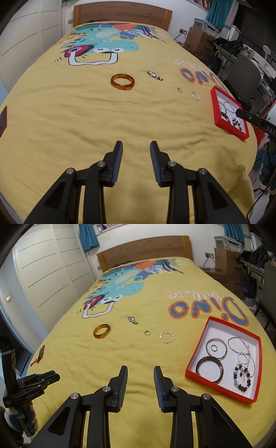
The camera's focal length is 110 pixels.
range to the spot at x=174, y=346 = 283 mm
range to the spot at x=182, y=350 = 267 mm
range to the spot at x=152, y=353 = 285 mm
